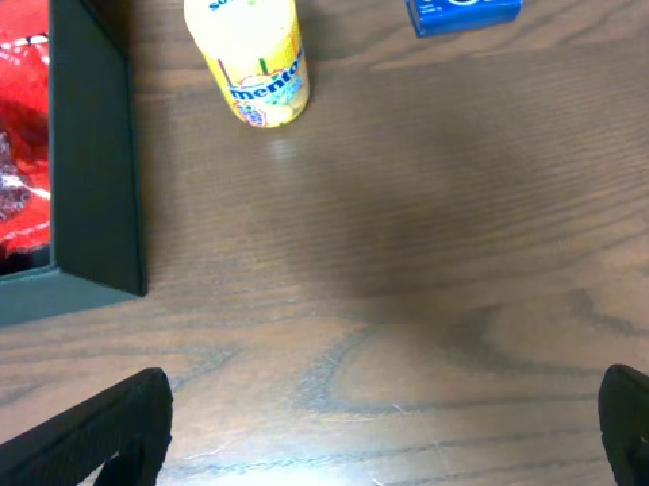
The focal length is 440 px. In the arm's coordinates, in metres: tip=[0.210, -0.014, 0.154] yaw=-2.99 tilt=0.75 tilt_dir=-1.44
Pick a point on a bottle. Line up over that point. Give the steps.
Bottle: pixel (245, 34)
Going straight down, the gripper lands at: (372, 392)
Error right in the image ≈ -0.067 m
Error up in the image ≈ 0.169 m
Image right, in the arm's axes = (cos(yaw), sin(yaw)) = (cos(-2.99), sin(-2.99)) = (-0.989, -0.151)
Image up, in the arm's axes = (-sin(yaw), cos(yaw)) = (0.151, -0.989)
Move = error right × image right + error up × image up = -0.067 × (-0.989, -0.151) + 0.169 × (0.151, -0.989) = (0.092, -0.157) m
Goal = tip + move = (0.210, -0.014) + (0.092, -0.157) = (0.302, -0.171) m
Distance to move = √(0.092² + (-0.157)²) = 0.182 m
Already lined up (within 0.02 m)? 0.182 ≥ 0.02, so no
